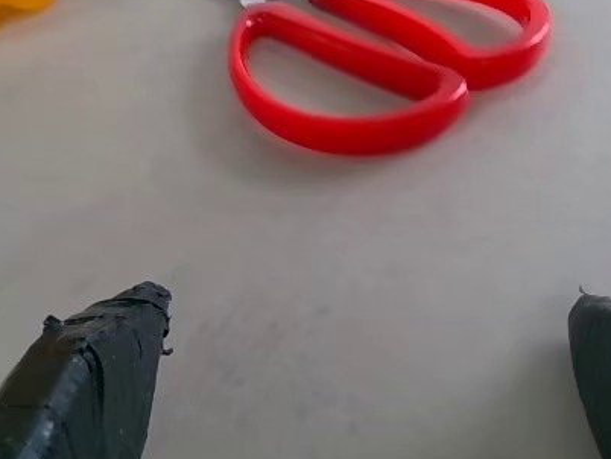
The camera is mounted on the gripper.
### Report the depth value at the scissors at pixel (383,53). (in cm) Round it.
16 centimetres

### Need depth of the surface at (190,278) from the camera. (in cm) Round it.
12 centimetres

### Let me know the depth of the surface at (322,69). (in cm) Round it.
17 centimetres

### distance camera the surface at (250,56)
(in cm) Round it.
18 centimetres

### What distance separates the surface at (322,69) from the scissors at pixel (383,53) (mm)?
19 millimetres

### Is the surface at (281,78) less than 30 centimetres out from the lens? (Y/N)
Y

